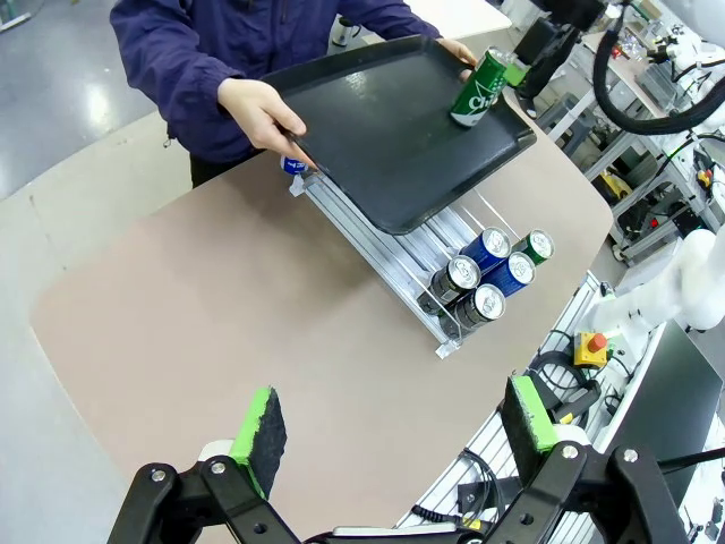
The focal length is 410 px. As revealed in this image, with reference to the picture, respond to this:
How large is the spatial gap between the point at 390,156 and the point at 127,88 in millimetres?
1889

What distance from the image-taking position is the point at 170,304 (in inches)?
21.51

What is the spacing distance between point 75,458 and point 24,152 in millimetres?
1408

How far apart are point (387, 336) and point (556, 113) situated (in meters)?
2.25

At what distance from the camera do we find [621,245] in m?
2.27

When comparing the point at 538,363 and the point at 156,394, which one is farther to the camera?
the point at 538,363

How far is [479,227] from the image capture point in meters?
0.77

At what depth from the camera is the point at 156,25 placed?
19.64 inches

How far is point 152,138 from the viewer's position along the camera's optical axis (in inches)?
64.54

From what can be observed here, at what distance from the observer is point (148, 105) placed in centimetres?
171.2

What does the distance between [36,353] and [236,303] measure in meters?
1.18

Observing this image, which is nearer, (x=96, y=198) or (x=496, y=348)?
(x=496, y=348)

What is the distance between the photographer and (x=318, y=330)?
1.965 feet

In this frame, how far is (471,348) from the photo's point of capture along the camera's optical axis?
66.4cm

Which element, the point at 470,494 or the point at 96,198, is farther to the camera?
the point at 96,198

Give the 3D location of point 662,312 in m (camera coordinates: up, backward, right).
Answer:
(-0.080, -0.760, 0.691)

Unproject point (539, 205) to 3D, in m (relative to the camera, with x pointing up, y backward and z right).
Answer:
(0.163, -0.863, 0.406)

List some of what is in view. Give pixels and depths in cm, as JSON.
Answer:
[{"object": "counter", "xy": [227, 330], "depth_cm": 55.8}]
